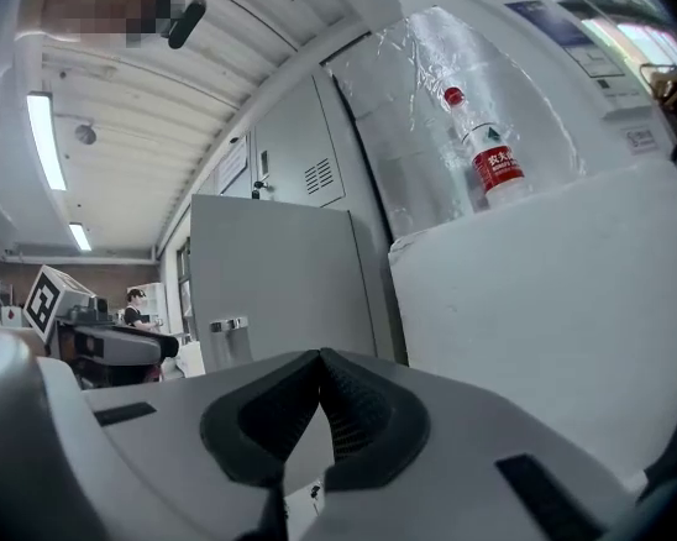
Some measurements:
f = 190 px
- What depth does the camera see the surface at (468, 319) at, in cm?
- Looks like 19.0 cm.
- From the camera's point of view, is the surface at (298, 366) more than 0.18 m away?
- no
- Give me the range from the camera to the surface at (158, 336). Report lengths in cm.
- Depth: 13.9 cm.
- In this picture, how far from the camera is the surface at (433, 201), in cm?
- The camera is 33.4 cm from the surface at (433, 201).
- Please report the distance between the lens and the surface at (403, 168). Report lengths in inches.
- Looks like 14.0 in.
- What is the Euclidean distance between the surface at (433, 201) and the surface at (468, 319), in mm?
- Just about 239 mm.
